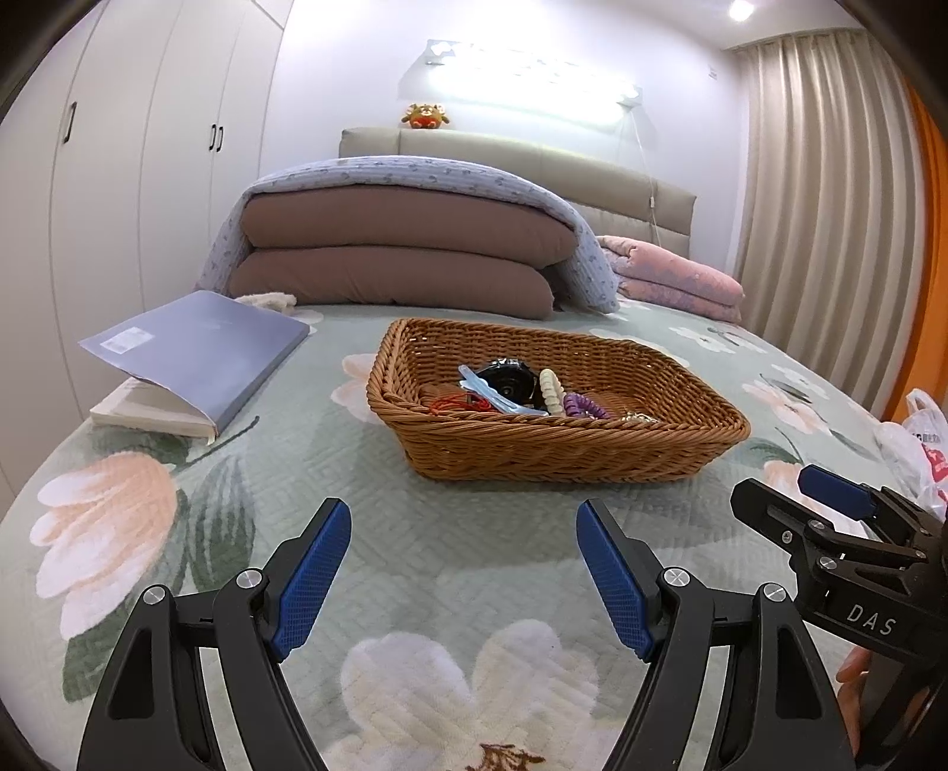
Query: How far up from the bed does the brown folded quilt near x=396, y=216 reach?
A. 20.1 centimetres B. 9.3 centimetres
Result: A. 20.1 centimetres
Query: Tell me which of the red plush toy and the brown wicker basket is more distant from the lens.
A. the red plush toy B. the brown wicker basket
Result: A. the red plush toy
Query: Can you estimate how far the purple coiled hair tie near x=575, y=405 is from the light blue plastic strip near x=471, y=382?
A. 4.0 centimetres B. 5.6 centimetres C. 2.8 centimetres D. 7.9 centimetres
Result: D. 7.9 centimetres
